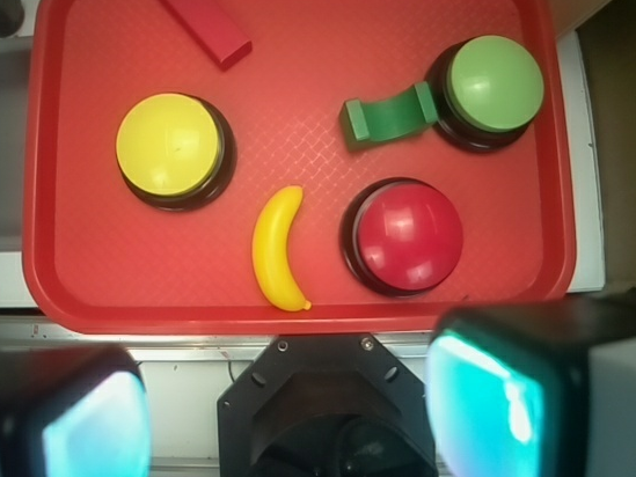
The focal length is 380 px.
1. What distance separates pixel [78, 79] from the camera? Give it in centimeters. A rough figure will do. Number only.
27
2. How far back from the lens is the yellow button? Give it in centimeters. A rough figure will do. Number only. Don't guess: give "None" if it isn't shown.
24
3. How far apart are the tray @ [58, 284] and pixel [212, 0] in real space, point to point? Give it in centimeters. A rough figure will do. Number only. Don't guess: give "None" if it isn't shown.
24
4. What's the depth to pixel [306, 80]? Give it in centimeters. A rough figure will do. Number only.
29
